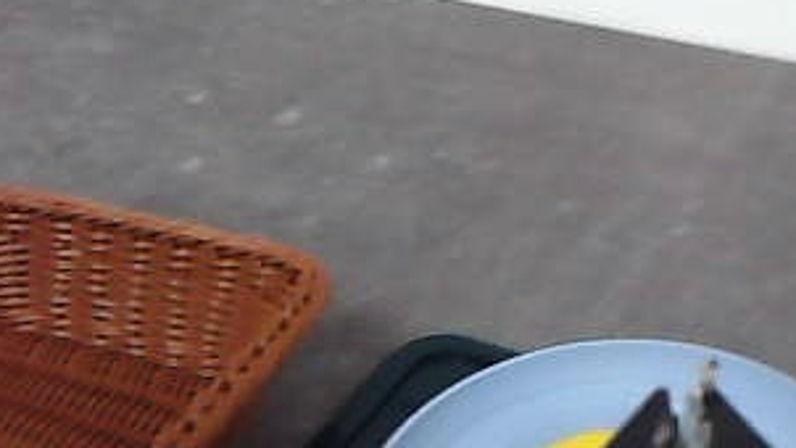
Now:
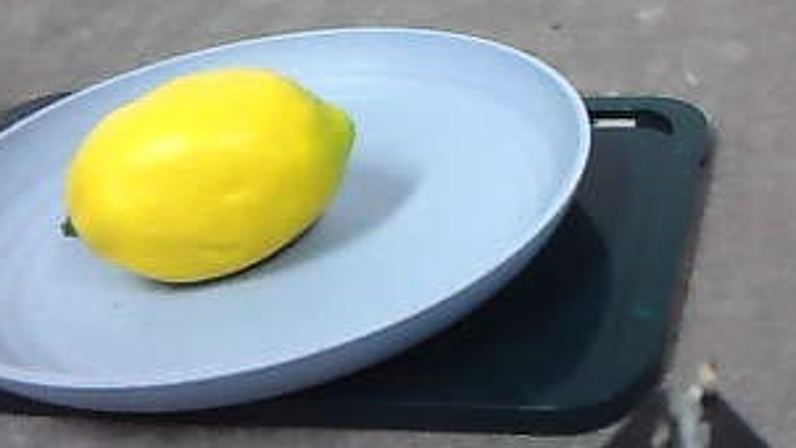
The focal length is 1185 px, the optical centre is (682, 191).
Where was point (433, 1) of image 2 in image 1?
[749, 283]
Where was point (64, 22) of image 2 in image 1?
[437, 231]
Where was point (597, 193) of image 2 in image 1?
out of view
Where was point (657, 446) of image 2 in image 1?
on the gripper
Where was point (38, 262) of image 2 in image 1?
out of view
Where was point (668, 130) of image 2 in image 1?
out of view
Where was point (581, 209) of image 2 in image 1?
out of view
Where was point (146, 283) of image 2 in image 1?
out of view
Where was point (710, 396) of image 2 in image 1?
on the gripper
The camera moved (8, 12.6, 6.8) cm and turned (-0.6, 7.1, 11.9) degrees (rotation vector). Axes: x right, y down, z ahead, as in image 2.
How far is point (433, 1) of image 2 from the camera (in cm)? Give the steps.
Match in image 1: (749, 283)
Lens distortion: small
With the camera's turn undone = (749, 283) rotated by (0.6, -7.1, -11.9) degrees = (619, 270)
Parallax in y = 270 − 1 = 269 px
Pixels from centre = 270 − 191 = 79 px
Depth = (focal length × move down − pixels from centre × move ahead) ÷ parallax = (1185 × 12.6 − 79 × 6.8) ÷ 269 = (14931 − 537.2) ÷ 269 = 14393.8 ÷ 269 = 53.5 cm
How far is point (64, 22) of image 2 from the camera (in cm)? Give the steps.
Match in image 1: (437, 231)
Lens distortion: small
With the camera's turn undone = (437, 231) rotated by (0.6, -7.1, -11.9) degrees = (293, 287)
Parallax in y = 287 − 22 = 265 px
Pixels from centre = 287 − 191 = 96 px
Depth = (focal length × move down − pixels from centre × move ahead) ÷ parallax = (1185 × 12.6 − 96 × 6.8) ÷ 265 = (14931 − 652.8) ÷ 265 = 14278.2 ÷ 265 = 53.9 cm
